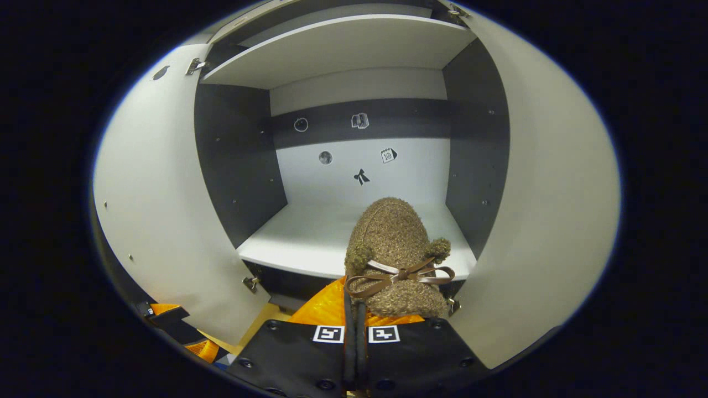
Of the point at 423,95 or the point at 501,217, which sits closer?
the point at 501,217

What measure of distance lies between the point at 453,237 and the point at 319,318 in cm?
32.1

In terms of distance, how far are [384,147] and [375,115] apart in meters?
0.099

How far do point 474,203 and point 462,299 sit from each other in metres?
0.202

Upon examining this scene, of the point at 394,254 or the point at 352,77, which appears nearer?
the point at 394,254

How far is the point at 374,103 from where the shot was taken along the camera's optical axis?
14.96 inches

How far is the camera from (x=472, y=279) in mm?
219

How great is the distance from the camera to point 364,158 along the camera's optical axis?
0.457m

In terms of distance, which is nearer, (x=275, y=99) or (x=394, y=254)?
(x=394, y=254)

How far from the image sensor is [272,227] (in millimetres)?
424

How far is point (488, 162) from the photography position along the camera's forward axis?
0.670ft

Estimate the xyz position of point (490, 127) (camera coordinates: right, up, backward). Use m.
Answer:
(0.198, 0.125, -0.176)

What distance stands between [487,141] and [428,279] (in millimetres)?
246

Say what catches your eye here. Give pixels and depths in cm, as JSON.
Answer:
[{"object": "shoe", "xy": [394, 254], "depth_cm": 12.5}]

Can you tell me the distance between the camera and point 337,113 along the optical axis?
408 mm

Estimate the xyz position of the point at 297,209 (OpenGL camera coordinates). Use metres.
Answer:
(-0.177, -0.022, -0.528)

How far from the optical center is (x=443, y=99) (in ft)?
1.091

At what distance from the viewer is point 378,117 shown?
397mm
